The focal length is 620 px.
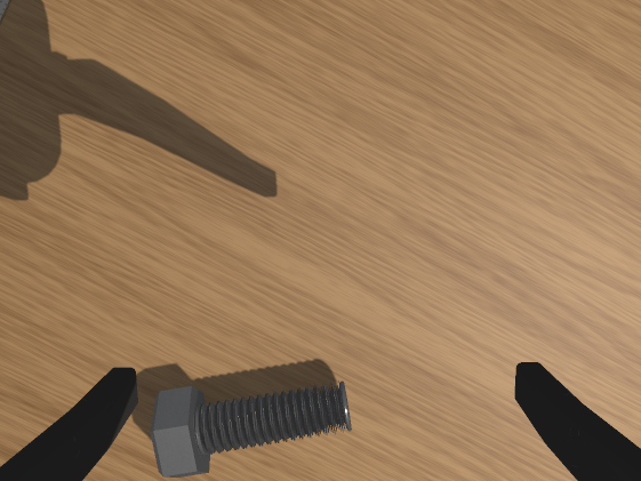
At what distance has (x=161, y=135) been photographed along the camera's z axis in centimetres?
24.5

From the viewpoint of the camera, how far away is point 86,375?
0.26 meters

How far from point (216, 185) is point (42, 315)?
0.09 metres

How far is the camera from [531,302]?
0.834ft

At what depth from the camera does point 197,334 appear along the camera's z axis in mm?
256

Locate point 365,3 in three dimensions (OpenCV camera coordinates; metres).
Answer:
(0.017, -0.091, 0.238)

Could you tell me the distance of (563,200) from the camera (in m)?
0.25

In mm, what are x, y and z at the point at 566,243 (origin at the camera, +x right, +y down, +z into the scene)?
(99, 1, 251)

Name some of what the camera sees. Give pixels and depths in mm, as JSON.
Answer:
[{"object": "bolt", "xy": [237, 424], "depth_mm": 236}]

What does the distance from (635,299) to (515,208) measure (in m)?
0.06

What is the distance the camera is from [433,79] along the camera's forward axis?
0.794 ft

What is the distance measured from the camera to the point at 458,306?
0.25 m

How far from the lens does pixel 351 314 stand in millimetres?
255

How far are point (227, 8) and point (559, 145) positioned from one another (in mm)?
140

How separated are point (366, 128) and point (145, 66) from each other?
0.09m
